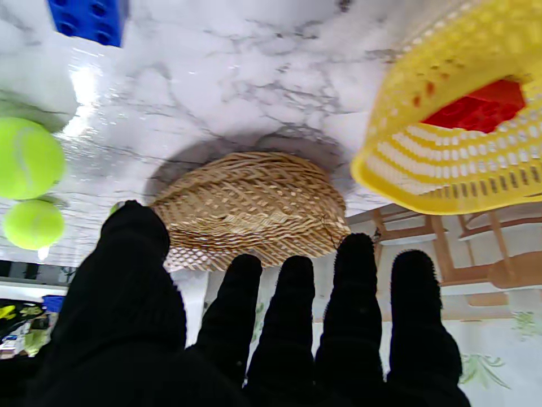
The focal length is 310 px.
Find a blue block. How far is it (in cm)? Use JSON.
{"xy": [88, 19], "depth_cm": 14.4}
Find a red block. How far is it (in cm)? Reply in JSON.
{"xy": [476, 107], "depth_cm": 20.2}
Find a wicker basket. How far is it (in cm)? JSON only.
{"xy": [250, 209], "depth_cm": 25.9}
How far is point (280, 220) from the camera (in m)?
0.445
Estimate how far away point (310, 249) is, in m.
0.427
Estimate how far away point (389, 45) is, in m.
0.185
